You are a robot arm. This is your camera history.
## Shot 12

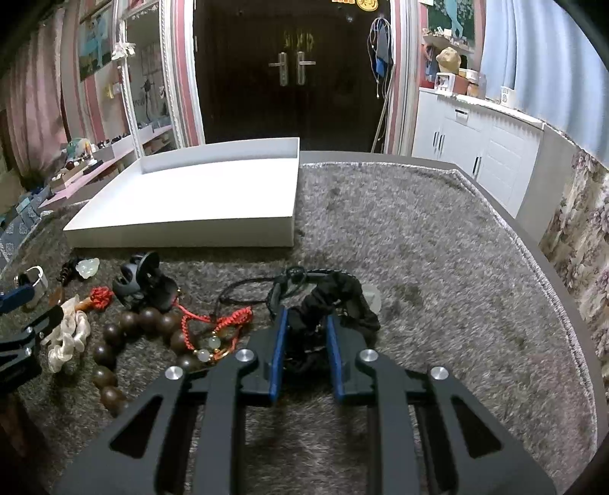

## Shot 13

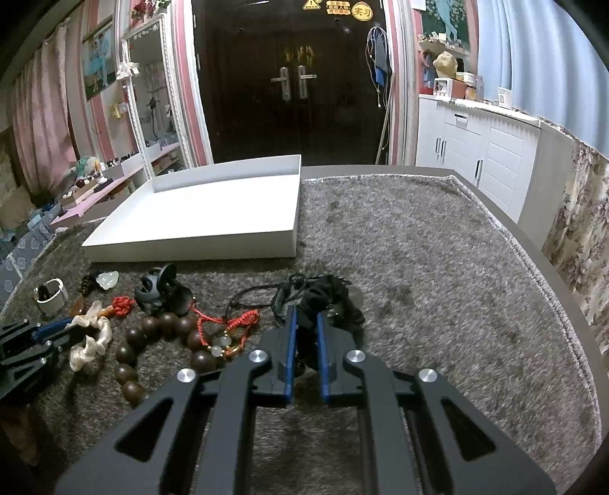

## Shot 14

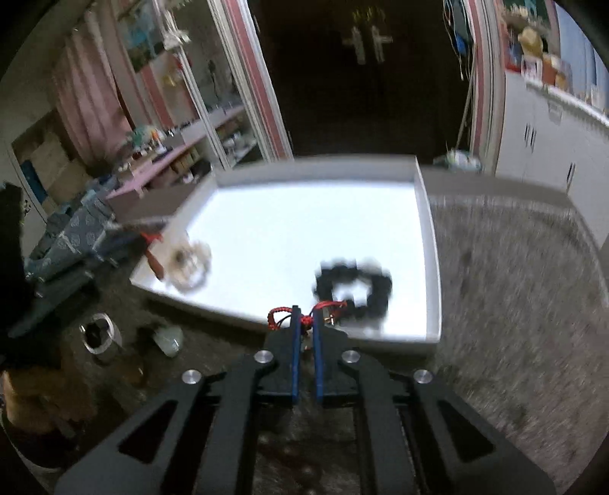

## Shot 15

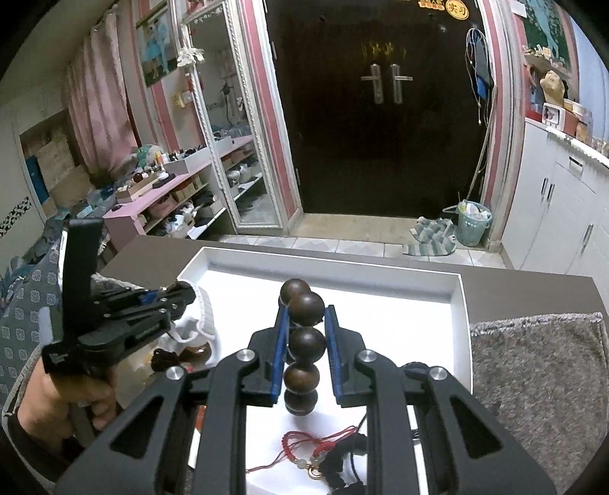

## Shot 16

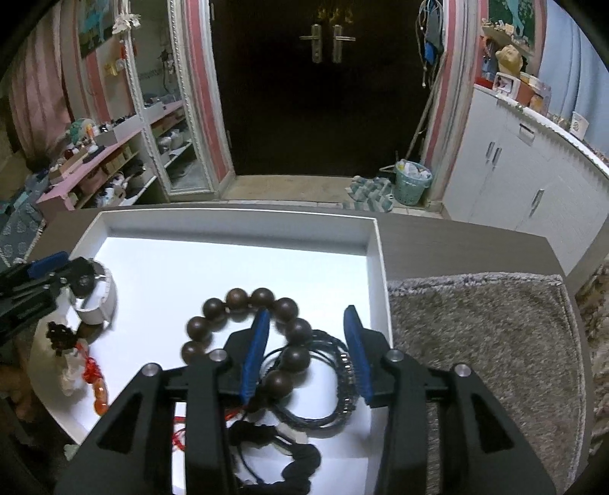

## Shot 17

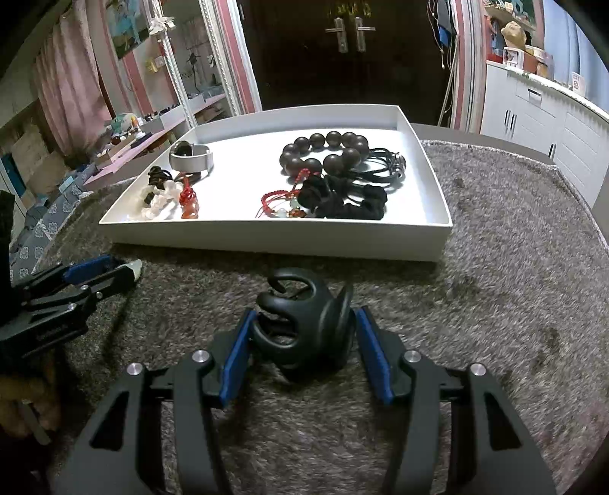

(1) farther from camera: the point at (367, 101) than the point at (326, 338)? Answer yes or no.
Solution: Yes.
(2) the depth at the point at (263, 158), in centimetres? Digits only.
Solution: 26.5
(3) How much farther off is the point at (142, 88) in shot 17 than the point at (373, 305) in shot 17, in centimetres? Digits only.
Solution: 102.7
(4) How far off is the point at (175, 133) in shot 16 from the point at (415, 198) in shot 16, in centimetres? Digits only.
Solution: 195.7
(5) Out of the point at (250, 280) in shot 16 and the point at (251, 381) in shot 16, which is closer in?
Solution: point at (251, 381) in shot 16
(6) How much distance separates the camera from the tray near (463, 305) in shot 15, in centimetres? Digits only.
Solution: 18.2
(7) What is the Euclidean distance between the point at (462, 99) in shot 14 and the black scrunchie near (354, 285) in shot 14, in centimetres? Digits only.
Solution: 175.1
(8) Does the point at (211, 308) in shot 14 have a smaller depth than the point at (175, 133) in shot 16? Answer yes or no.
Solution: Yes.
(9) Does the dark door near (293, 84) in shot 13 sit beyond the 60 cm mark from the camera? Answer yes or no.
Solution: Yes.
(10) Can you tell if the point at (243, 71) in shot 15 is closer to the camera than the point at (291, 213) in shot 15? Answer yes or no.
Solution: Yes.
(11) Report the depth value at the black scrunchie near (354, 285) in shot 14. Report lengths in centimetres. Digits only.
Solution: 20.7
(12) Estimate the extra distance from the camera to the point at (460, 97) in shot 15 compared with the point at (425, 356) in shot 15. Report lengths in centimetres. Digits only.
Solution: 81.4
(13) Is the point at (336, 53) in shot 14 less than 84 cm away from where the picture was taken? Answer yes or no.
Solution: No.
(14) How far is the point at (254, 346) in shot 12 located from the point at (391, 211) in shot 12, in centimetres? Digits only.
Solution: 22.8
